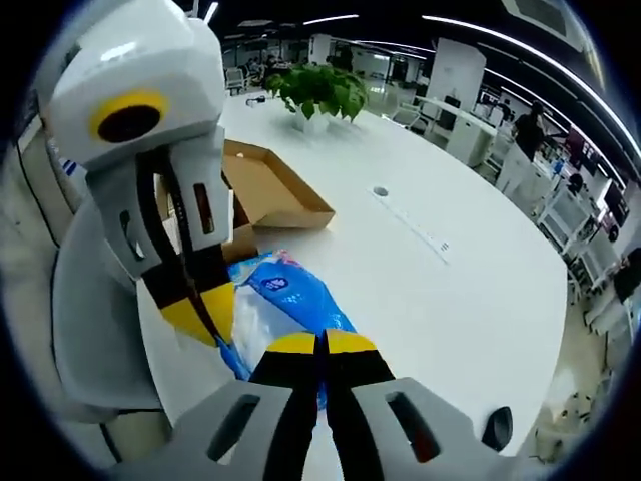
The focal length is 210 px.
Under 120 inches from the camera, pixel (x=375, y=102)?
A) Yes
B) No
B
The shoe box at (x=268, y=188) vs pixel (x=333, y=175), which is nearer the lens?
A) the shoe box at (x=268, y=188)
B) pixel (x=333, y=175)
A
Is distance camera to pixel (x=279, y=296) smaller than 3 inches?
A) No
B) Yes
A
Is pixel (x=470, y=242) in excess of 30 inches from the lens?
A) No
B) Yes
A
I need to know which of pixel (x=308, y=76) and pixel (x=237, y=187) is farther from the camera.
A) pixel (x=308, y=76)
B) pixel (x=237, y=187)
A
